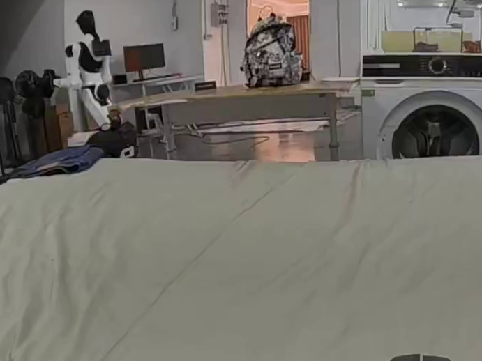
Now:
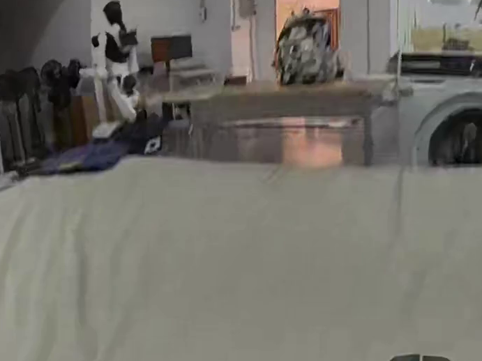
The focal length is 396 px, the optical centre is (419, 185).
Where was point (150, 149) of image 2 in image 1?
[125, 156]
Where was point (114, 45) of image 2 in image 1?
[87, 55]
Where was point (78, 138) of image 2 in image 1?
[53, 147]
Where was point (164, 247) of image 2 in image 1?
[138, 234]
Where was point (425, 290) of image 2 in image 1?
[370, 260]
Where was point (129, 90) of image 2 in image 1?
[102, 99]
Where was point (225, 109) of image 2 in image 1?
[196, 112]
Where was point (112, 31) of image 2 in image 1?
[86, 41]
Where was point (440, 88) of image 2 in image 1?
[401, 87]
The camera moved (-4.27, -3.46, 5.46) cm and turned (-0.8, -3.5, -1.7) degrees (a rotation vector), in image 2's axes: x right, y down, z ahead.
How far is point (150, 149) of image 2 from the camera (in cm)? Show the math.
Match in image 1: (125, 156)
Lens distortion: too large to triangulate
Depth ≈ 322.1 cm
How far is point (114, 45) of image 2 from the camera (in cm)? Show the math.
Match in image 1: (87, 55)
Lens distortion: too large to triangulate
Depth ≈ 280.8 cm
